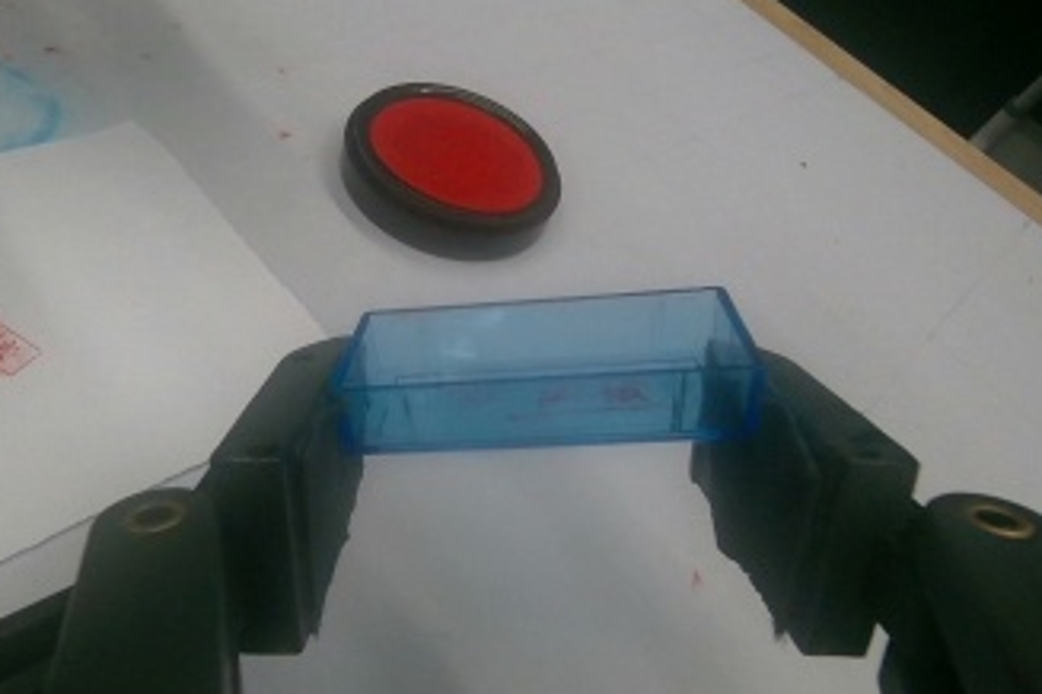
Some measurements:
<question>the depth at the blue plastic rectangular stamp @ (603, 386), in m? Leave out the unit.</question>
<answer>0.073</answer>
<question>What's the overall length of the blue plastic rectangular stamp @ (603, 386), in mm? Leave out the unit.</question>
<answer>47</answer>
